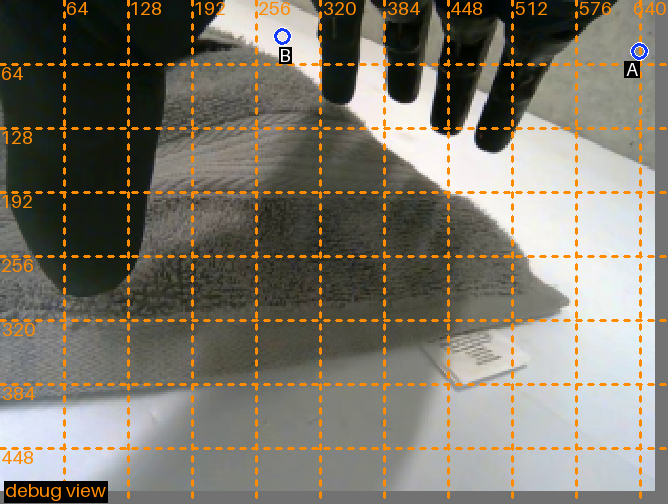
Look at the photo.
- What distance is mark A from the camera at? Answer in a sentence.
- The range from the camera to mark A is 50.4 centimetres.
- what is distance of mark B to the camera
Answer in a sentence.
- The camera's distance to mark B comes out to 52.5 centimetres.
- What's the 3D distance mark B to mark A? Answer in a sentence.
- distance from mark B to mark A is roughly 45.3 centimetres
